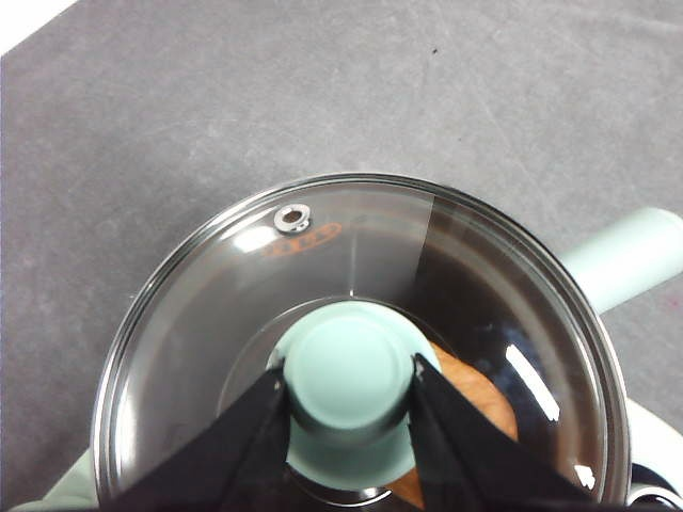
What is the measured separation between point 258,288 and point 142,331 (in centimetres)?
4.2

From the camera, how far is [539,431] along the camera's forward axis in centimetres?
15.5

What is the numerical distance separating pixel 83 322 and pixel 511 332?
10.49 inches

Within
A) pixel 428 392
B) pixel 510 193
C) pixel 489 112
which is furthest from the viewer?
pixel 489 112

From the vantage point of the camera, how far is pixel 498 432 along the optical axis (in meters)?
0.084

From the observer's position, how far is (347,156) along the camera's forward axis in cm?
36.1

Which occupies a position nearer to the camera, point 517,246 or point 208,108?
point 517,246

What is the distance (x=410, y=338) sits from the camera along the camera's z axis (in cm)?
12.5

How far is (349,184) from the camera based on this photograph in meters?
0.187

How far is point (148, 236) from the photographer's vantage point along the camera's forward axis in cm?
33.4

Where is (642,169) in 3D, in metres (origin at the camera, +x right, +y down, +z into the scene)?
(0.213, -0.064, 0.355)

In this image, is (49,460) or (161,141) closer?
(49,460)

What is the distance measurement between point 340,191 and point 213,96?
0.802ft

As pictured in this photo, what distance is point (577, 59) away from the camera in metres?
0.398

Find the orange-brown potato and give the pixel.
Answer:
(471, 389)

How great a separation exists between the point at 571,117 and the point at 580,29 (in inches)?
3.80

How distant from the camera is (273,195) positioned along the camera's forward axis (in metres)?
0.181

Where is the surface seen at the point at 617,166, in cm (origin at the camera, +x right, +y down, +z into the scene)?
(19.5, -6.5, 35.5)
